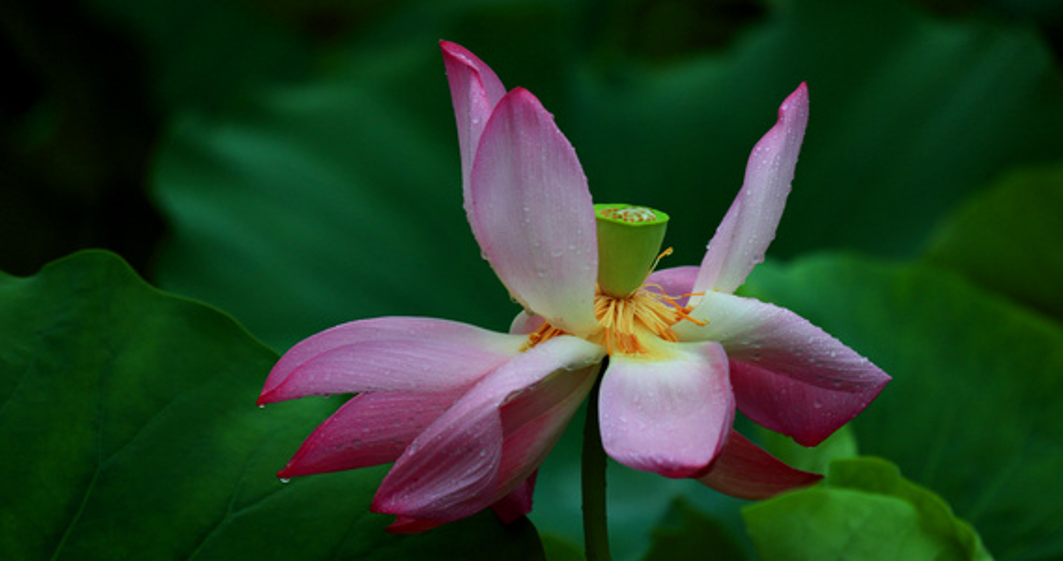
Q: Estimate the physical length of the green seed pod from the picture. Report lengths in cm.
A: 3.2
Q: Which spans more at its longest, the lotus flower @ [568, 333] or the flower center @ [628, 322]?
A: lotus flower
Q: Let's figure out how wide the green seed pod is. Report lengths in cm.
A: 2.1
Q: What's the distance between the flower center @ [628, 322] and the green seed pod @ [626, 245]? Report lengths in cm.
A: 2.7
